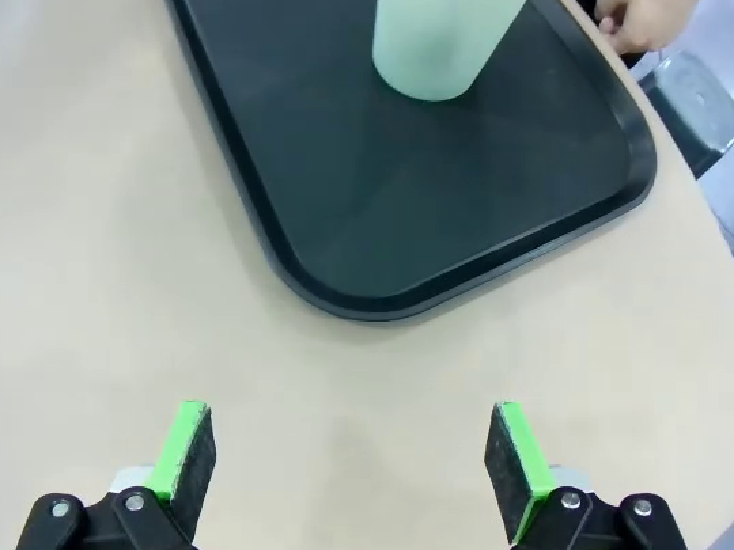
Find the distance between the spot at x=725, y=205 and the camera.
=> 1345 millimetres.
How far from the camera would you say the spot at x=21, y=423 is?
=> 216 millimetres.
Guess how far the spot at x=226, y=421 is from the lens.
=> 232 millimetres.
